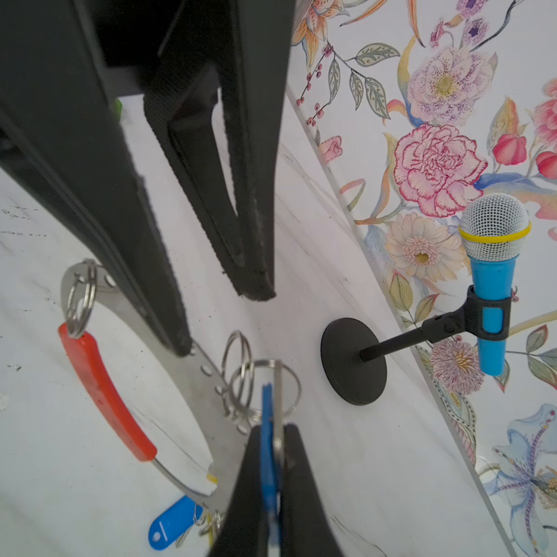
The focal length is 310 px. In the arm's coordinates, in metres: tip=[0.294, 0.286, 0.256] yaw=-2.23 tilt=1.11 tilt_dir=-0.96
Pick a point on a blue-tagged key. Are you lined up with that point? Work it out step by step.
Blue-tagged key: at (176, 521)
Where the gripper would land, going straight down: (123, 461)
Gap right in the image ≈ 0.053 m
Gap up in the image ≈ -0.042 m
Image right, in the arm's axes = (cos(yaw), sin(yaw)) = (cos(-2.23), sin(-2.23)) = (-0.612, -0.790)
Image up, in the arm's axes = (-sin(yaw), cos(yaw)) = (0.790, -0.612)
Move = gap right × image right + gap up × image up = 0.053 × (-0.612, -0.790) + (-0.042) × (0.790, -0.612) = (-0.066, -0.016) m
Target = tip + move = (0.294, 0.286) + (-0.066, -0.016) = (0.228, 0.270) m
Distance to move = √((-0.066)² + (-0.016)²) = 0.068 m
Lined up (within 0.02 m)? 0.068 ≥ 0.02, so no
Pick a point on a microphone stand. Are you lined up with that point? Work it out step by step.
Microphone stand: at (352, 351)
Where the gripper would land, going straight down: (123, 461)
Gap right in the image ≈ 0.277 m
Gap up in the image ≈ 0.129 m
Image right, in the arm's axes = (cos(yaw), sin(yaw)) = (cos(-2.23), sin(-2.23)) = (-0.612, -0.790)
Image up, in the arm's axes = (-sin(yaw), cos(yaw)) = (0.790, -0.612)
Move = gap right × image right + gap up × image up = 0.277 × (-0.612, -0.790) + 0.129 × (0.790, -0.612) = (-0.068, -0.298) m
Target = tip + move = (0.294, 0.286) + (-0.068, -0.298) = (0.226, -0.012) m
Distance to move = √((-0.068)² + (-0.298)²) = 0.306 m
Lined up (within 0.02 m)? 0.306 ≥ 0.02, so no
